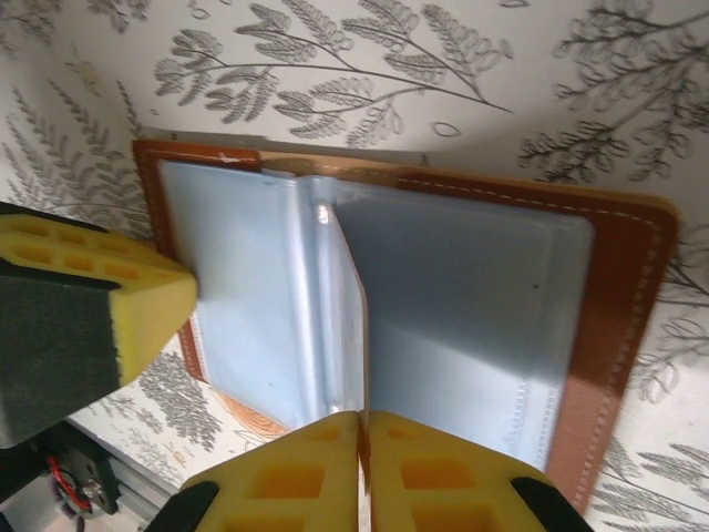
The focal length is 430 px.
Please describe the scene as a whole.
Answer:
An open brown card holder with pale, translucent plastic sleeves lies on a white surface printed with grey leafy branches. Yellow gripper fingers with black parts reach in from the bottom edge, and another yellow and black piece enters from the left. Some dark equipment with a red wire is visible in the lower left corner.
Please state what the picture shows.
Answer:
The picture shows an open brown card holder with clear plastic sleeves lying on a leaf-patterned surface, with yellow and black gripper fingers in front of it.
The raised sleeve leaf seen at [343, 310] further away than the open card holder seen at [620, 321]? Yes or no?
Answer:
yes
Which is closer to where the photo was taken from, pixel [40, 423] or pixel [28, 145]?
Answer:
pixel [40, 423]
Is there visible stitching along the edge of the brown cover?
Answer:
Yes, there is light stitching.
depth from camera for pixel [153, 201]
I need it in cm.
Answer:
15.9
